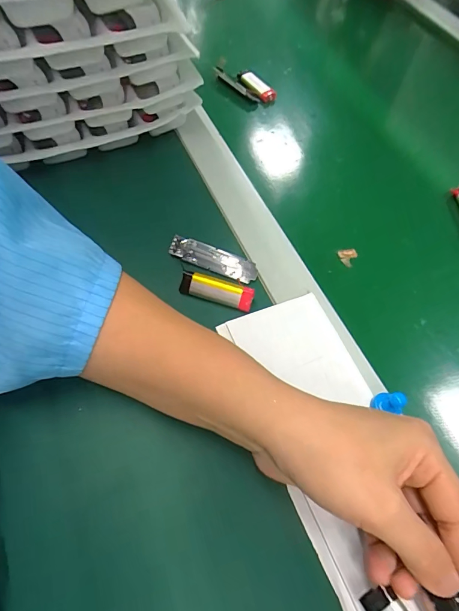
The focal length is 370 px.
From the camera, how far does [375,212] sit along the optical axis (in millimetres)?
1062

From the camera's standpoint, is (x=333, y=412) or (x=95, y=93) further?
(x=95, y=93)

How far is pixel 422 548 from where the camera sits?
0.527ft

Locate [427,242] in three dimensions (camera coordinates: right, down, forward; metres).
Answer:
(0.555, -0.176, 1.049)

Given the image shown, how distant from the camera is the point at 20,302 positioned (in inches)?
7.31

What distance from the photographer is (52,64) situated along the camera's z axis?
267mm

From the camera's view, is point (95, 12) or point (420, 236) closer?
point (95, 12)

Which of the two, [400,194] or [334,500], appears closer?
[334,500]

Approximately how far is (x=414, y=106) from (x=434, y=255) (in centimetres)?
43.1

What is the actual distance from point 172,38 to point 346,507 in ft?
1.07

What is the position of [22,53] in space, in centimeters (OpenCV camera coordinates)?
(-13.6, -16.6, 24.6)

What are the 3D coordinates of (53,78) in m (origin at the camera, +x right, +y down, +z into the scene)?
(-0.132, -0.171, 0.281)

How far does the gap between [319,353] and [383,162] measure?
2.776 feet

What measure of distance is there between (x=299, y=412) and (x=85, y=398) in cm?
13.3

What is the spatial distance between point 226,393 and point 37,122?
267 mm

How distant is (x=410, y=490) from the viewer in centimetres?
19.4

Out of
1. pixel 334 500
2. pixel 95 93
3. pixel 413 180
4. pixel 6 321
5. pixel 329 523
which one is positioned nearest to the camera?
pixel 334 500

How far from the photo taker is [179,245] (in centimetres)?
29.3

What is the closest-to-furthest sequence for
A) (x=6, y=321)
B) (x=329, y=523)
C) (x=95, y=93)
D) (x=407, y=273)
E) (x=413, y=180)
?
(x=6, y=321) < (x=329, y=523) < (x=95, y=93) < (x=413, y=180) < (x=407, y=273)

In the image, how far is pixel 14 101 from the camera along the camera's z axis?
0.28 metres

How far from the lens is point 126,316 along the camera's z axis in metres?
0.20

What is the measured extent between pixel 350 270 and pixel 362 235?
11.8 centimetres

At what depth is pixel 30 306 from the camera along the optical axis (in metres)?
0.19
